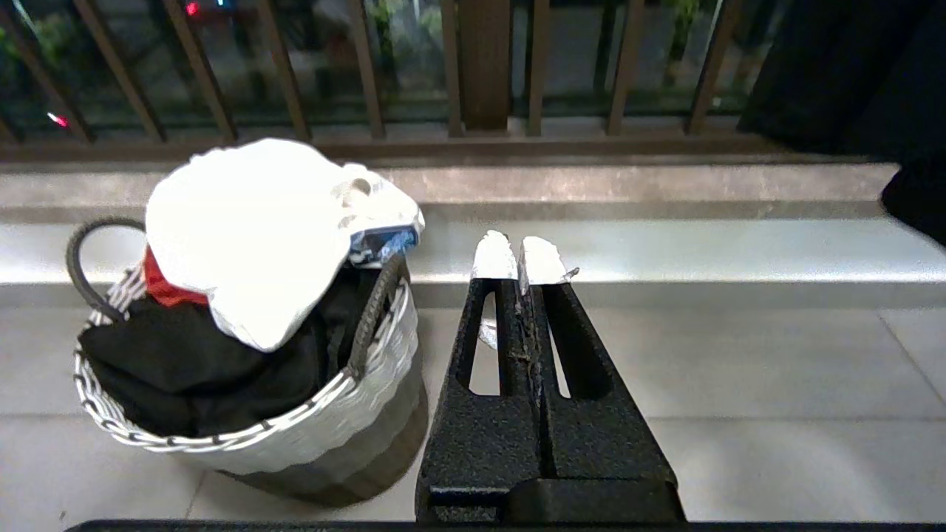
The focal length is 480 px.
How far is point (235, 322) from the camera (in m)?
0.508
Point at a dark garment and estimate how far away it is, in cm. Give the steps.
Location: (198, 386)
Endpoints: (98, 377), (342, 343)
Size in pixels = sqrt((342 - 98)^2 + (377 - 343)^2) = 246 px
True size ≈ 25.8 cm
Distance from the camera = focal length * true size / size in pixels = 480 * 25.8 / 246 = 50.3 cm
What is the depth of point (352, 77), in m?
0.757
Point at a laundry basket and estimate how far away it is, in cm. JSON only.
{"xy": [327, 453], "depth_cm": 53.9}
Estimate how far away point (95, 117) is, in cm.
81.4
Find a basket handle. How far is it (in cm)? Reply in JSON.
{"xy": [97, 301], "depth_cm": 56.6}
